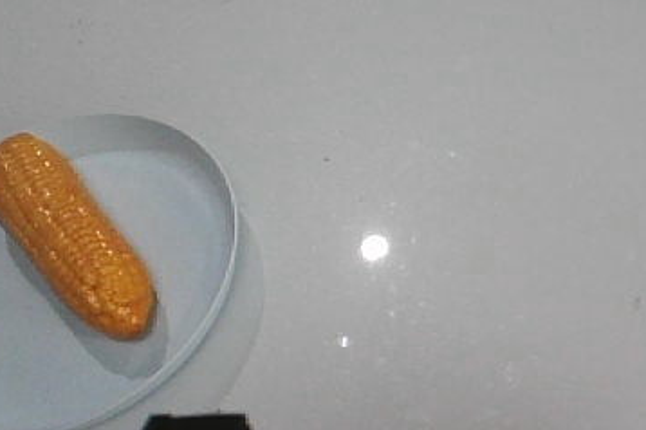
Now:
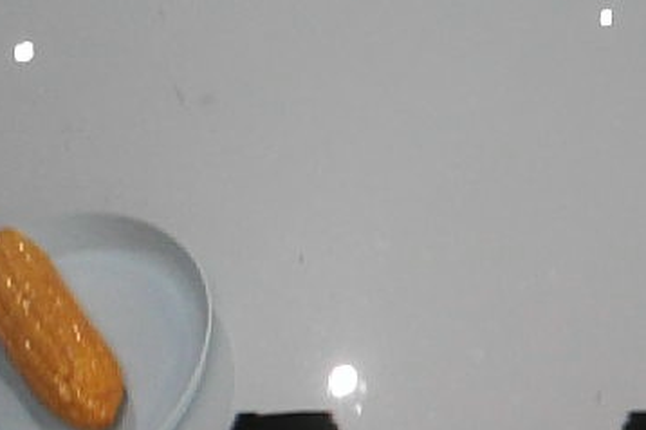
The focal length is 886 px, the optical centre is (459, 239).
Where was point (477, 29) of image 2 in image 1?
out of view
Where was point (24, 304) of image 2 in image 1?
[46, 213]
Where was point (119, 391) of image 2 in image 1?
[149, 297]
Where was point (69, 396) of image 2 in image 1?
[98, 305]
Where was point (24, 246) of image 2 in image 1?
[42, 152]
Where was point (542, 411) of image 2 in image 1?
[577, 313]
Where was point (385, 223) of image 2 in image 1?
[411, 119]
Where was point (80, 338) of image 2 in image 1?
[105, 246]
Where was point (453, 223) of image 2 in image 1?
[483, 118]
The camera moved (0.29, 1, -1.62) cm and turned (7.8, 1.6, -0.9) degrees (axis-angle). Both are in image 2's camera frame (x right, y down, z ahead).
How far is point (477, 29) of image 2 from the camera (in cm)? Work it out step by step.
In image 1: out of view, so can't triangulate
Estimated depth ≈ 61.3 cm
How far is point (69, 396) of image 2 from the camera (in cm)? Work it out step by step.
In image 1: (98, 305)
Lens distortion: small
Without the rotation = (98, 305) rotated by (-7.8, -1.6, 0.9) degrees = (59, 424)
Shift in y = 424 - 396 = 28 px
Pixels from centre = 424 - 239 = 185 px
Depth = (focal length × move down - pixels from centre × move ahead) / shift = (886 × 1 - 185 × (-1.62)) / 28 = (886 - (-299.7)) / 28 = 1185.7 / 28 = 42.3 cm
